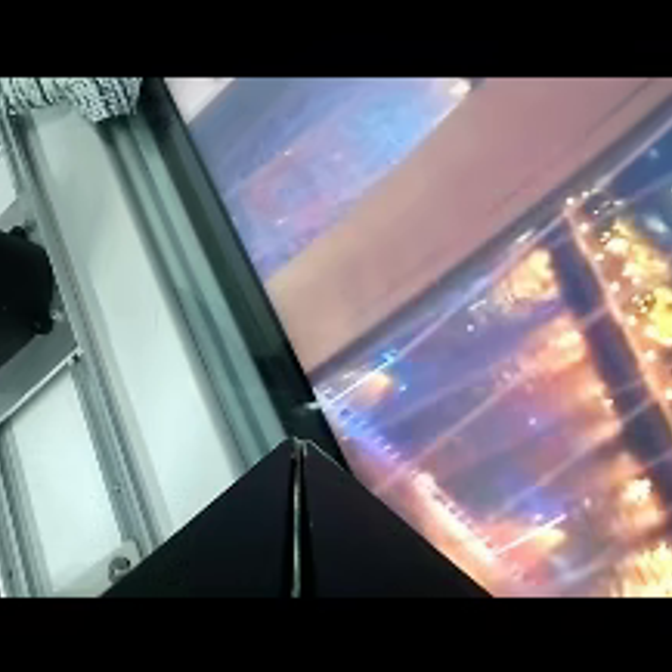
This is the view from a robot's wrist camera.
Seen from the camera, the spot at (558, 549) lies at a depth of 352 mm.
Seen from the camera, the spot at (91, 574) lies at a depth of 500 mm.
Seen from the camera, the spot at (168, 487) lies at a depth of 502 mm.
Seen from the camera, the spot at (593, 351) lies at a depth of 367 mm.
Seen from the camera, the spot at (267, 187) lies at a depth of 520 mm.
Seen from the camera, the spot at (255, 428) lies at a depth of 477 mm.
